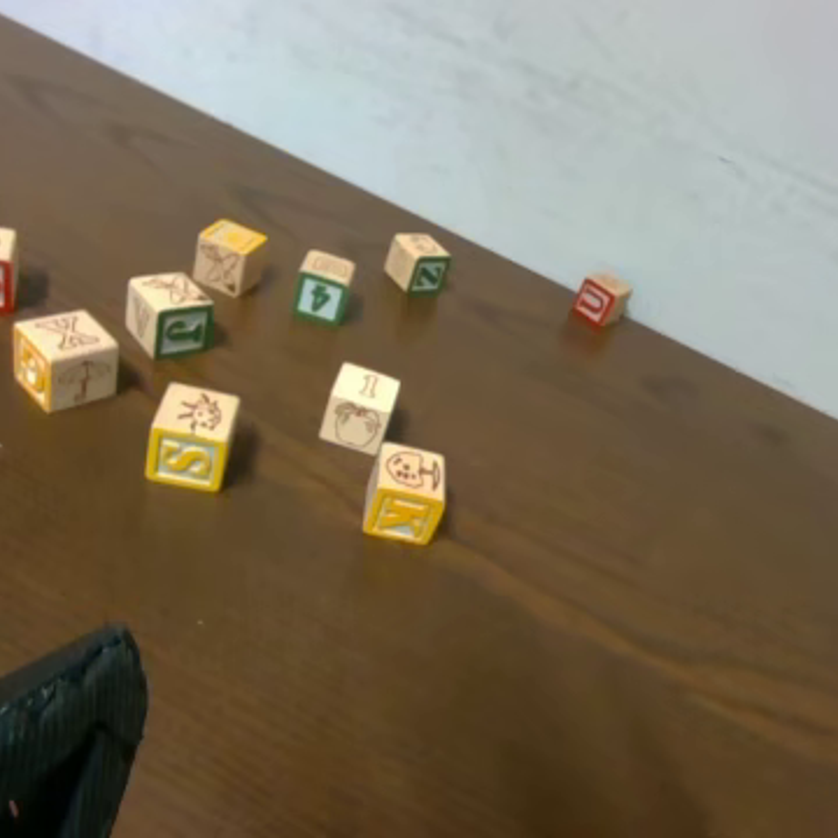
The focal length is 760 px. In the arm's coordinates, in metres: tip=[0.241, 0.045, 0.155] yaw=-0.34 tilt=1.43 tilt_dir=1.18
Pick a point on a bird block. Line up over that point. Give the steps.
Bird block: pixel (64, 345)
Spot straight below the gripper: below the image
Gap right in the image ≈ -0.156 m
Gap up in the image ≈ 0.219 m
Image right, in the arm's axes = (cos(yaw), sin(yaw)) = (cos(-0.34), sin(-0.34)) = (0.943, -0.333)
Image up, in the arm's axes = (-sin(yaw), cos(yaw)) = (0.333, 0.943)
Move = gap right × image right + gap up × image up = -0.156 × (0.943, -0.333) + 0.219 × (0.333, 0.943) = (-0.074, 0.258) m
New position = tip + move = (0.241, 0.045) + (-0.074, 0.258) = (0.167, 0.303) m
Length of the move = √((-0.074)² + 0.258²) = 0.268 m
Already lined up (within 0.02 m)? 0.268 ≥ 0.02, so no
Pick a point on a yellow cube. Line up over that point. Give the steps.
Yellow cube: pixel (406, 487)
Spot straight below the gripper: below the image
Gap right in the image ≈ -0.003 m
Gap up in the image ≈ 0.193 m
Image right, in the arm's axes = (cos(yaw), sin(yaw)) = (cos(-0.34), sin(-0.34)) = (0.943, -0.333)
Image up, in the arm's axes = (-sin(yaw), cos(yaw)) = (0.333, 0.943)
Move = gap right × image right + gap up × image up = -0.003 × (0.943, -0.333) + 0.193 × (0.333, 0.943) = (0.061, 0.183) m
New position = tip + move = (0.241, 0.045) + (0.061, 0.183) = (0.302, 0.228) m
Length of the move = √(0.061² + 0.183²) = 0.193 m
Already lined up (within 0.02 m)? 0.193 ≥ 0.02, so no
